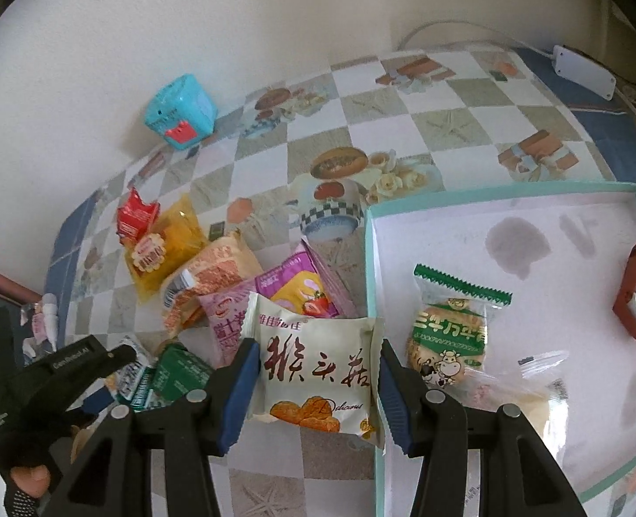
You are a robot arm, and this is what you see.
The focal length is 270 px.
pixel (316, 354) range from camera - 4 inches
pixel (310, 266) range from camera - 7 inches
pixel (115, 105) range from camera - 12 inches
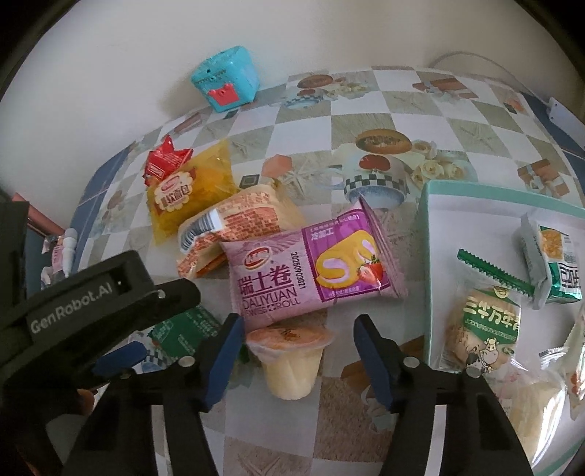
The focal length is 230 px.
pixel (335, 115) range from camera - 8 inches
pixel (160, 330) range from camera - 6 inches
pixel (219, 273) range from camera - 7 inches
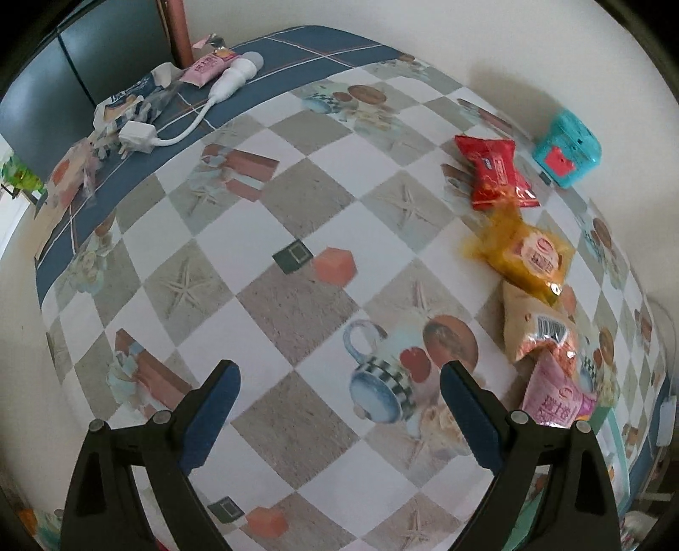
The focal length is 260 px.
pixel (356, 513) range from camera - 5 inches
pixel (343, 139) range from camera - 9 inches
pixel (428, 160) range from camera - 9 inches
